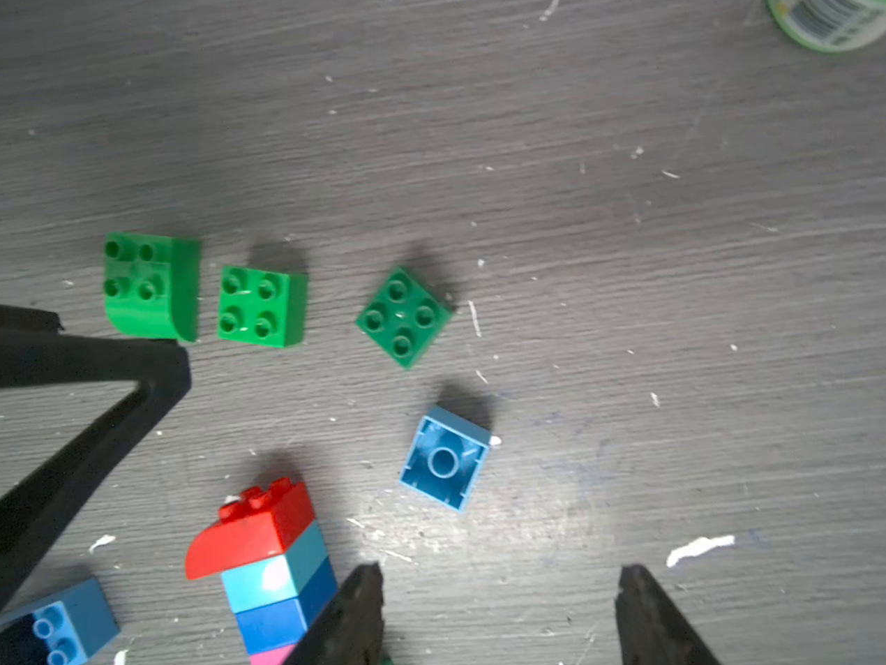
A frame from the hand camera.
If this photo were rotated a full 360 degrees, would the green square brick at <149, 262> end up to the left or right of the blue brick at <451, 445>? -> left
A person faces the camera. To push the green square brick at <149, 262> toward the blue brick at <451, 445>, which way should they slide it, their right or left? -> left
